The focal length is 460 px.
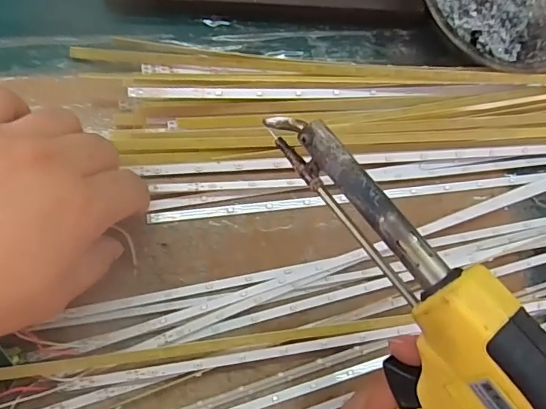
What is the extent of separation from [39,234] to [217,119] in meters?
0.14

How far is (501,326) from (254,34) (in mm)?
243

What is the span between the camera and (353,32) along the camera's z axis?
33.6 cm

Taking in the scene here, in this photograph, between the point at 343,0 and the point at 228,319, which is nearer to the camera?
the point at 228,319

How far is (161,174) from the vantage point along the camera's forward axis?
0.924ft

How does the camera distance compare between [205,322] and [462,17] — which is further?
[462,17]

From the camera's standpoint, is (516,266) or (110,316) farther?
(516,266)

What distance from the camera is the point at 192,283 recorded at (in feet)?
0.92

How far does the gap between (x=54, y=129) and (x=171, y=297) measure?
0.12 meters

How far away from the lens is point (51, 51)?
0.29 meters

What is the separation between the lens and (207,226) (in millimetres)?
287

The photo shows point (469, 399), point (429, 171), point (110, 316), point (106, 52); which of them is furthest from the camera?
point (429, 171)

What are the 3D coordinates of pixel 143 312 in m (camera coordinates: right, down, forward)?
(-0.078, 0.065, 0.264)

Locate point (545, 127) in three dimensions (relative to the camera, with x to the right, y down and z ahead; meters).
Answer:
(0.184, -0.051, 0.325)

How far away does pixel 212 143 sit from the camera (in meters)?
0.29

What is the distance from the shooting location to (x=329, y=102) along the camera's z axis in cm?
29.7

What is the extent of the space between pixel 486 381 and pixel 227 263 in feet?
0.54

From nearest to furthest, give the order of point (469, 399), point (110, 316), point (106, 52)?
point (469, 399), point (110, 316), point (106, 52)

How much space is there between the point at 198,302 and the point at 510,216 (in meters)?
0.23

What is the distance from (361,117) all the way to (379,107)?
1.4 centimetres

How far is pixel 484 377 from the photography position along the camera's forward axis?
0.540 feet

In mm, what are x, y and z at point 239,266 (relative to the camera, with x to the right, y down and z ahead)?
(-22, 40, 287)

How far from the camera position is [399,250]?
7.26 inches
